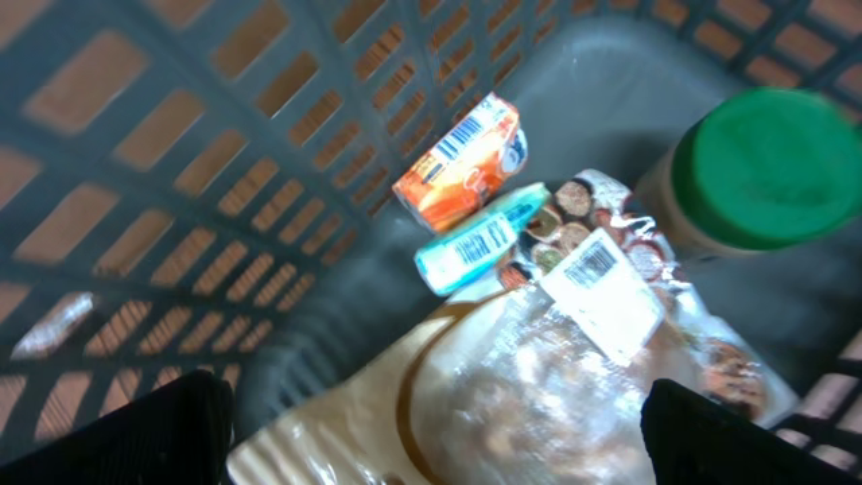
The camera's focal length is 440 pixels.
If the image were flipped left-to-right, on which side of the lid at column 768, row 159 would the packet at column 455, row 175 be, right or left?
right

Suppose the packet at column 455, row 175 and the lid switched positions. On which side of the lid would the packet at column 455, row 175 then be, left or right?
right

